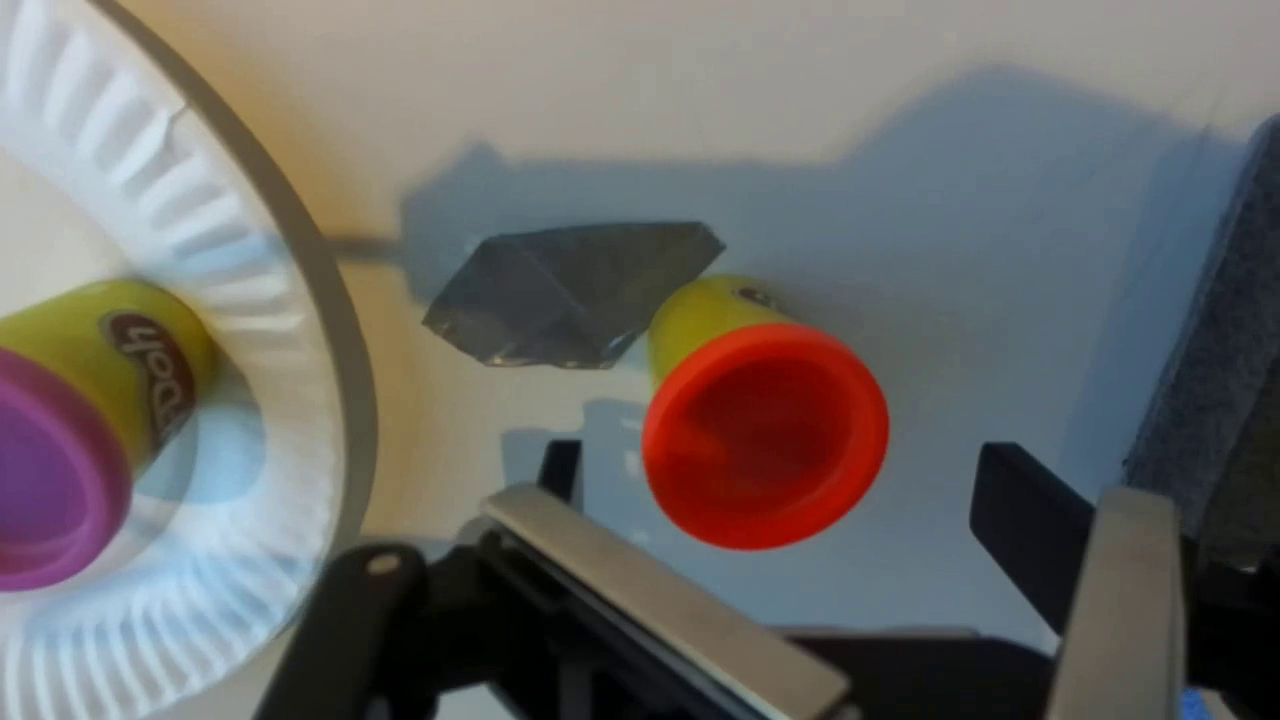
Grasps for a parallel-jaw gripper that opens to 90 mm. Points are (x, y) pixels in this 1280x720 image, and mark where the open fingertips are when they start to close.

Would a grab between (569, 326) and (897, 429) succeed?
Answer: Yes

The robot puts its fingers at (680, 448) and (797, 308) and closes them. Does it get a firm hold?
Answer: No

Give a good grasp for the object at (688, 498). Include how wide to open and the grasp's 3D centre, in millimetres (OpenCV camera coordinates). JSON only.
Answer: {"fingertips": [[601, 447], [888, 320]], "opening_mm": 71, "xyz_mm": [22, 5, 168]}

